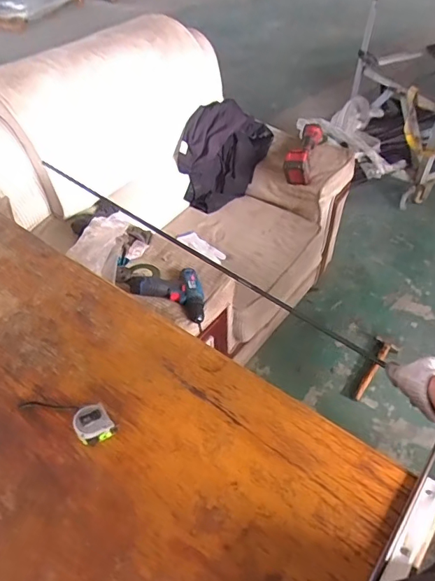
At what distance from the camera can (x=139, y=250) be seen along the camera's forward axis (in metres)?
1.334

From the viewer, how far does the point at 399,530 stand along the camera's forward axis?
625 millimetres

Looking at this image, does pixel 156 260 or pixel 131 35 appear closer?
pixel 156 260

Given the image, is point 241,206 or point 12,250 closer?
point 12,250

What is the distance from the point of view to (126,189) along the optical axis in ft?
5.679

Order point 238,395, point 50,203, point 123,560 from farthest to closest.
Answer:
point 50,203 > point 238,395 > point 123,560

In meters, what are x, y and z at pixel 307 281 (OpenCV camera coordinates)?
(0.349, -0.037, 1.760)

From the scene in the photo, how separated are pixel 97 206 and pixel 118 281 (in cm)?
33.6

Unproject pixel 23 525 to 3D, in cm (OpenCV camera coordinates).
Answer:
(-27.7, 33.5, 64.7)

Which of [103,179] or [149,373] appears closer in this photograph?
[149,373]

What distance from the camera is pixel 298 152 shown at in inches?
60.53

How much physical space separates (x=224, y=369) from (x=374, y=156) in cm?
173.4

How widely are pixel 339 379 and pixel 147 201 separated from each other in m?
0.993

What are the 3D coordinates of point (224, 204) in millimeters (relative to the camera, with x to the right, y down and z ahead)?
(28, -327, 1729)

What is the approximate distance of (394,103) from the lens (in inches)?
91.99

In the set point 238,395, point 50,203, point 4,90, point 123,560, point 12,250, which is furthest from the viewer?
point 50,203

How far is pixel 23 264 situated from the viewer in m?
1.014

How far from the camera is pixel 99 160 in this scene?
1.596 metres

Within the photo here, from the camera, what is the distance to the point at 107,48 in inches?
60.80

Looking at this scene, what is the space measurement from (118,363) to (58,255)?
0.348 metres

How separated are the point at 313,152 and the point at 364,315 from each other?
2.259 feet

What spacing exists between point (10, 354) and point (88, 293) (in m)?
0.191

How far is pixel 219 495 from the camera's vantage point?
0.666 meters
